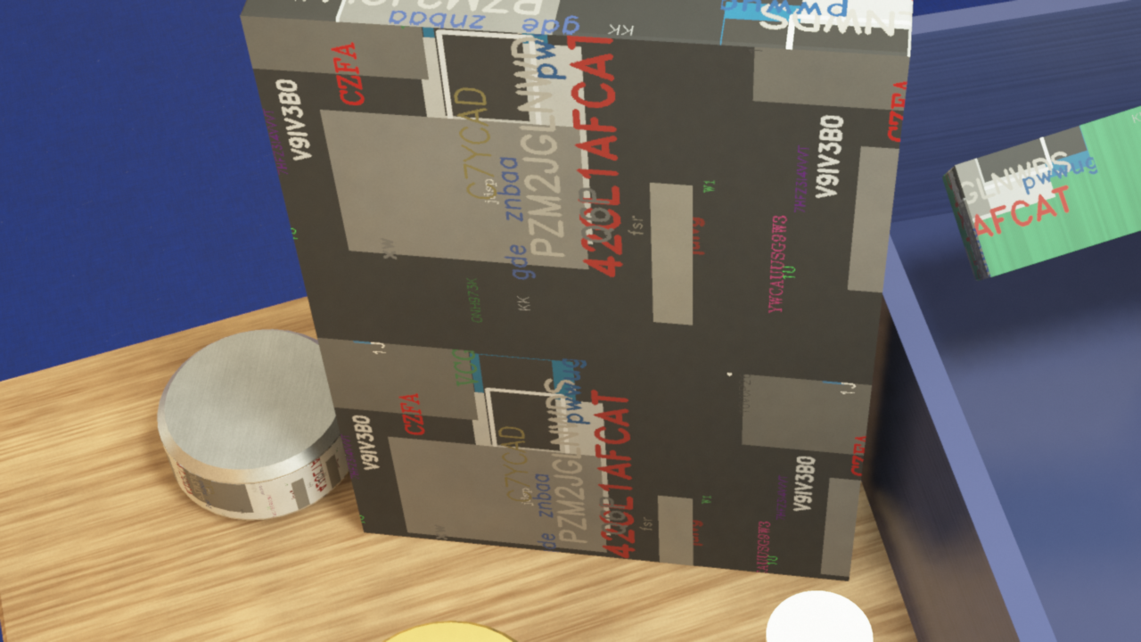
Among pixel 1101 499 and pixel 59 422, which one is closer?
pixel 1101 499

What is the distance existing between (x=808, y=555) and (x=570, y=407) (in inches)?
4.91

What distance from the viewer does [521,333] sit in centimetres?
66.1

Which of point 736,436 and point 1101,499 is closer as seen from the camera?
point 736,436

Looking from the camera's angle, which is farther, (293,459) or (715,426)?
(293,459)

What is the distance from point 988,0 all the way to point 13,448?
1878 millimetres

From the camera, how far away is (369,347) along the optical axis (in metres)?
0.681

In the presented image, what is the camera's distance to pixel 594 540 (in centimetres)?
75.5

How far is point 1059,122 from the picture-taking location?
2.780ft

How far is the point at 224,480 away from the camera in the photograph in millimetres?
761

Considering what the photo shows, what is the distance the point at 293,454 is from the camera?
0.764 meters

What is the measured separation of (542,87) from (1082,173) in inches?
9.84

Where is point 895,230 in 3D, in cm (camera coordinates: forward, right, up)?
(87.5, 15.6, 4.3)

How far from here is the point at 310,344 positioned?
80.3 cm

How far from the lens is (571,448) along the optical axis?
70.9cm

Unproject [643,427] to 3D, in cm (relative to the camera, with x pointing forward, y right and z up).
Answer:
(69.2, 2.8, -4.0)

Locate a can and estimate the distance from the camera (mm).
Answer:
(253, 425), 775 mm

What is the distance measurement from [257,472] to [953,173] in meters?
0.310
